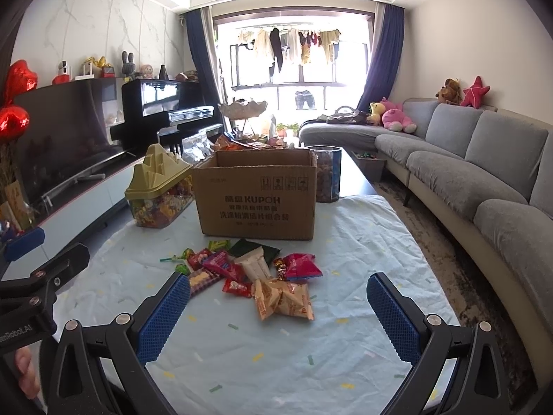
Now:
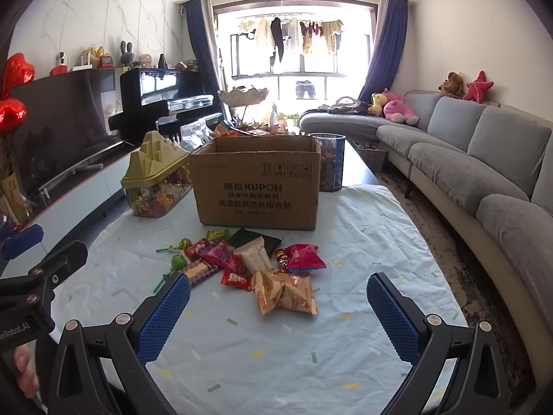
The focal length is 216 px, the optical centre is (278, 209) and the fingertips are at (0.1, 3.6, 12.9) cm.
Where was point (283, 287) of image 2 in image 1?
[281, 294]
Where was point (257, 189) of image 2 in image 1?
[256, 202]
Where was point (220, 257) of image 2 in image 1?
[222, 266]
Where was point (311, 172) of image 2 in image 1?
[308, 185]
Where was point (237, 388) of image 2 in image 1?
[238, 389]
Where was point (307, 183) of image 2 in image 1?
[304, 196]
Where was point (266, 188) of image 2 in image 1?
[265, 200]
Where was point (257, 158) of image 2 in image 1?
[256, 172]
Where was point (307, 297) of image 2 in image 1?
[304, 303]
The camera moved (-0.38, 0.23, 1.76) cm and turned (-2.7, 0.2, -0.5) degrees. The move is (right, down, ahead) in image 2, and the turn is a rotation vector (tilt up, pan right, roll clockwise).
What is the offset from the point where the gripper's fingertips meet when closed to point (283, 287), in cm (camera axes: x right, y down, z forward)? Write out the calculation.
Match in image 1: (281, 294)
Lens distortion: small
Without the rotation = (281, 294) rotated by (2.7, -0.2, 0.5) degrees = (280, 282)
Shift in y = 282 − 287 = -5 px, too small to triangulate
Depth by eye ≈ 24.5 cm
Right of the camera ≈ 0.6 cm
Down from the camera ≈ 9.4 cm
From the fingertips = (right, down, depth) − fingertips = (0.6, 9.4, 24.5) − (0.1, 3.6, 12.9) = (0.5, 5.8, 11.6) cm
Is that point where the fingertips would close? no
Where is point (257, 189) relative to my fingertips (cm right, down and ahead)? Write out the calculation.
Match in image 1: (256, 202)
Lens distortion: small
Without the rotation = (256, 202) rotated by (2.7, -0.2, 0.5) degrees = (255, 192)
Shift in y = 192 − 189 = 3 px, too small to triangulate
Depth by eye ≈ 37.1 cm
Right of the camera = (x − centre x) × depth / focal length = (257 − 278) × 37.1 / 216 = -3.6 cm
Down from the camera = (y − centre y) × depth / focal length = (189 − 209) × 37.1 / 216 = -3.4 cm
From the fingertips = (right, down, depth) − fingertips = (-3.6, -3.4, 37.1) − (0.1, 3.6, 12.9) = (-3.7, -7.0, 24.2) cm
Is that point where the fingertips would close? no
